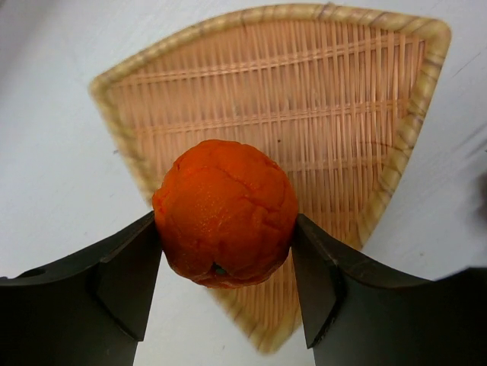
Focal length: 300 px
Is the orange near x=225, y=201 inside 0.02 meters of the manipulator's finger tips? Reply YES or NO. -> NO
